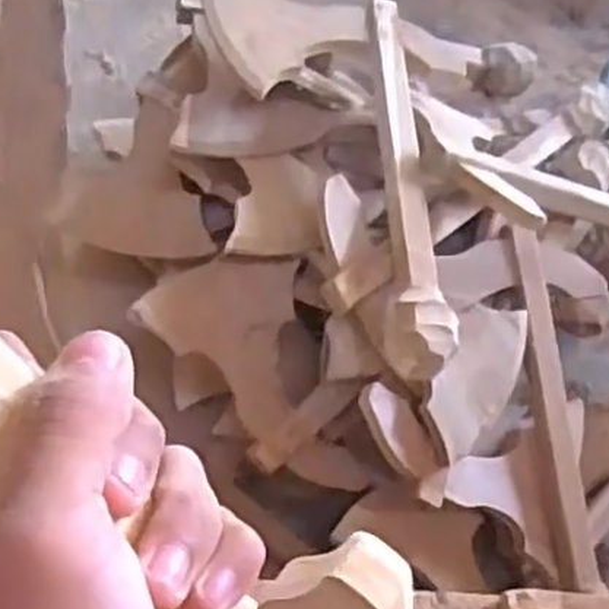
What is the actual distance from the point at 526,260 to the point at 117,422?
2.018 feet

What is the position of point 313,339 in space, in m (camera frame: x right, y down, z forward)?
(0.010, 0.033, 0.847)

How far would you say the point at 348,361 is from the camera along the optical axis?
752 millimetres

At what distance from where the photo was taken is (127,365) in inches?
9.73

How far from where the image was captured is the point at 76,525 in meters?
0.209

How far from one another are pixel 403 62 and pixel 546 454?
36.9cm

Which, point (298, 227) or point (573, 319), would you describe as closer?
point (298, 227)

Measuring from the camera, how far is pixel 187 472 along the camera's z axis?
25.6 cm

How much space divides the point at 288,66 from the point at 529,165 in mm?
234

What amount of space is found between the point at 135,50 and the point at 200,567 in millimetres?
1173

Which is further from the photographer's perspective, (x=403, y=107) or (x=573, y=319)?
(x=573, y=319)

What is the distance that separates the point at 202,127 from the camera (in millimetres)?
808

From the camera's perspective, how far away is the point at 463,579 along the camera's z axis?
30.62 inches

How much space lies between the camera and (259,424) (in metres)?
0.766

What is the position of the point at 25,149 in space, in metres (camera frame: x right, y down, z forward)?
(-0.355, -0.197, 1.220)

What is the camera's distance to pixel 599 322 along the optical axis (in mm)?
894

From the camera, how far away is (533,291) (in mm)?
789

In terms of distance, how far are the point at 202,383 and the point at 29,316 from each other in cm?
22.8

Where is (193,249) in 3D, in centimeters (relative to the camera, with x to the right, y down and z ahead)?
(-10.5, -5.2, 89.5)

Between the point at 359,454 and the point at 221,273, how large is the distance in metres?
0.222
